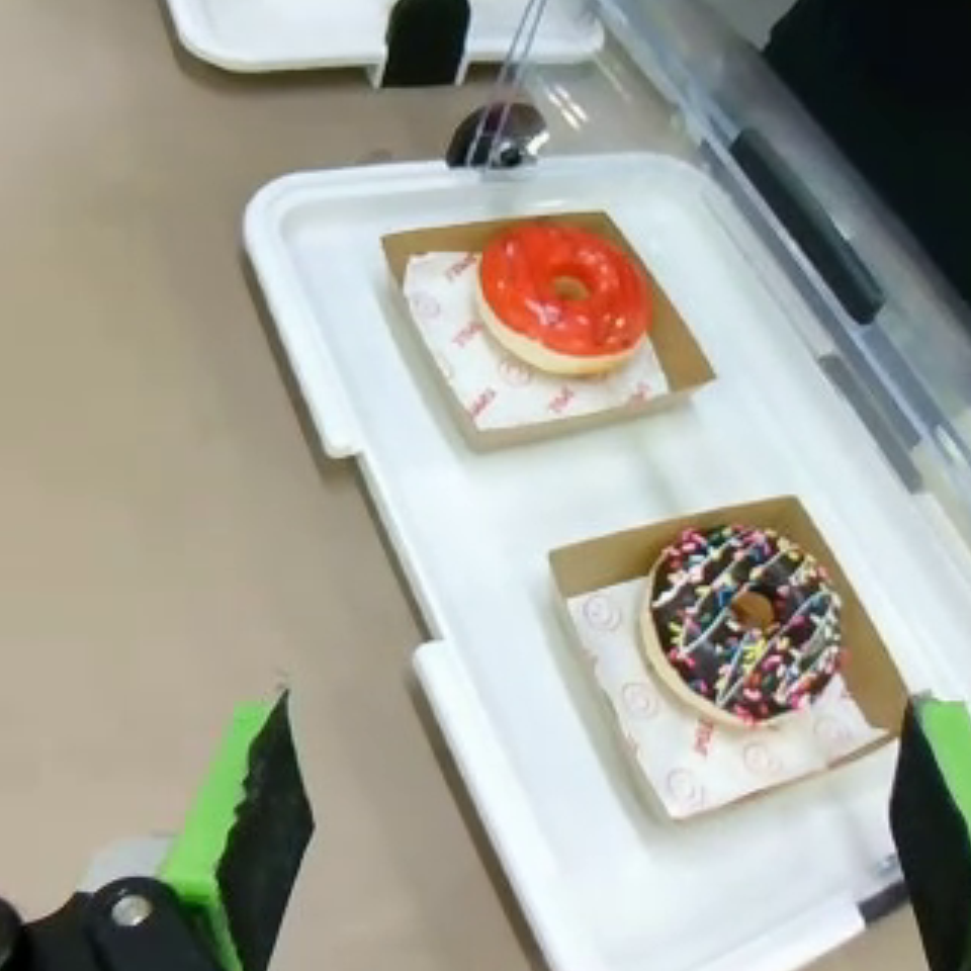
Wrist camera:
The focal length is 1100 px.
If the arm was aimed at the red-glazed donut at (562, 298) but stopped at the sprinkled donut at (744, 611), on which side of its target did it miss, right or left?

right

On the horizontal interval spanning the centers of the sprinkled donut at (744, 611) and the red-glazed donut at (562, 298), which end, left or right, is the sprinkled donut at (744, 611) at?

right

Suppose the image is rotated 180 degrees. Which of the red-glazed donut at (562, 298) or the sprinkled donut at (744, 611) would end up nearer the top edge?

the sprinkled donut

